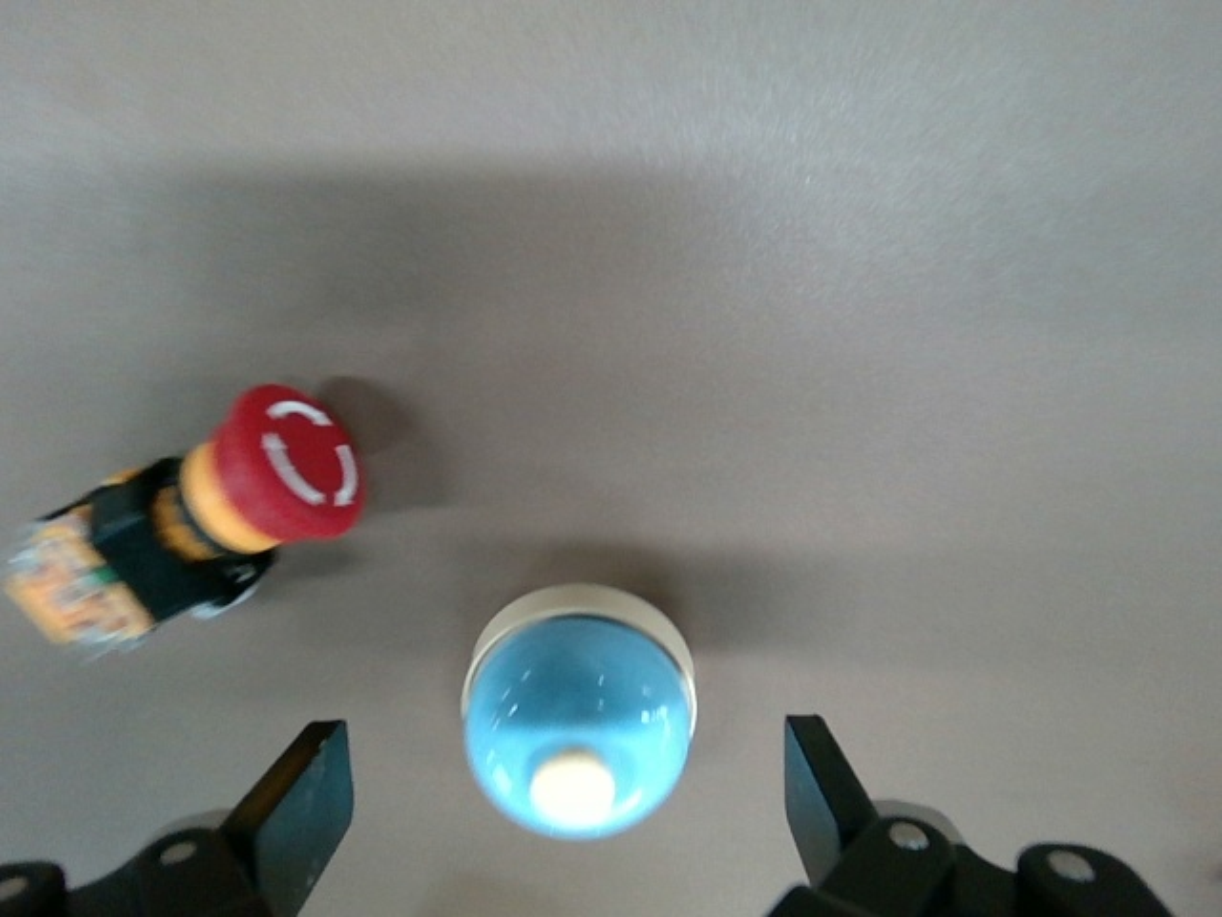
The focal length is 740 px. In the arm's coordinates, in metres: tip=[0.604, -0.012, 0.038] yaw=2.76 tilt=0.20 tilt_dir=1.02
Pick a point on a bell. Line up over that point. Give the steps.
Bell: pixel (579, 711)
Going straight down, the gripper lands at: (570, 705)
Gap right in the picture ≈ 0.002 m
Gap up in the picture ≈ -0.002 m
Picture right, in the arm's axes = (cos(yaw), sin(yaw)) = (cos(2.76), sin(2.76)) = (-0.928, 0.372)
Picture up, in the arm's axes = (-sin(yaw), cos(yaw)) = (-0.372, -0.928)
Move = gap right × picture right + gap up × picture up = 0.002 × (-0.928, 0.372) + (-0.002) × (-0.372, -0.928) = (-0.001, 0.003) m
Target = tip + move = (0.604, -0.012) + (-0.001, 0.003) = (0.603, -0.009) m
Distance to move = √((-0.001)² + 0.003²) = 0.003 m
Lined up to begin with (within 0.02 m)? 0.003 < 0.02, so yes
